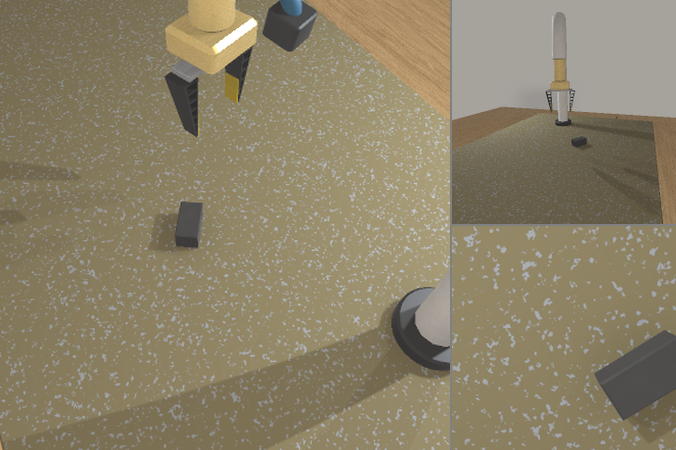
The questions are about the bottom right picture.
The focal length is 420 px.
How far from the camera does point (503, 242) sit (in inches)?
10.14

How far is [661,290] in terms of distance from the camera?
0.27 meters

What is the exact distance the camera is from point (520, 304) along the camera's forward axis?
0.867ft

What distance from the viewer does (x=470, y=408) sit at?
27.4cm
